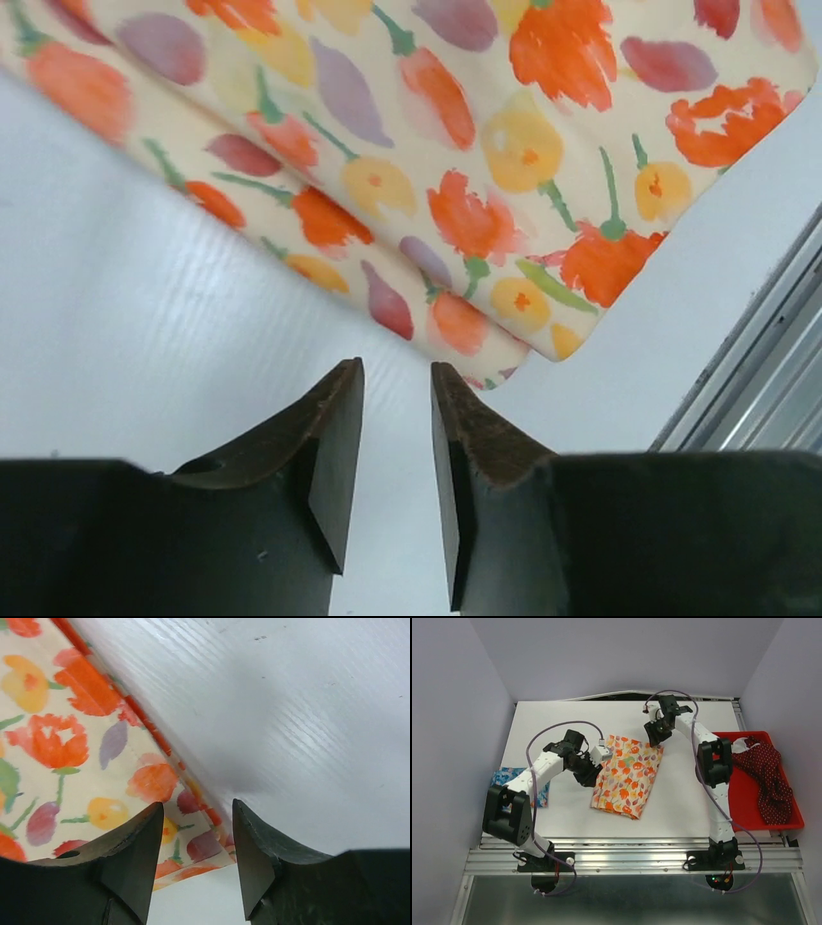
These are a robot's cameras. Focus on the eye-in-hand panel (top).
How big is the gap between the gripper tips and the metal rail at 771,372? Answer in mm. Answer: 243
